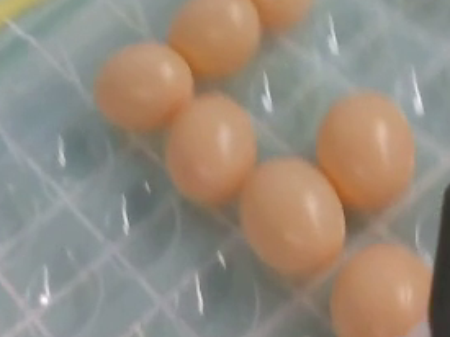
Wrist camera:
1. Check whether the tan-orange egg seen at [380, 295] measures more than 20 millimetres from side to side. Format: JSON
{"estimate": true}
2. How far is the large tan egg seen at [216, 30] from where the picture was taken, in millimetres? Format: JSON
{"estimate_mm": 508}
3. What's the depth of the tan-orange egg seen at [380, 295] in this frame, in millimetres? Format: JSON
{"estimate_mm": 381}
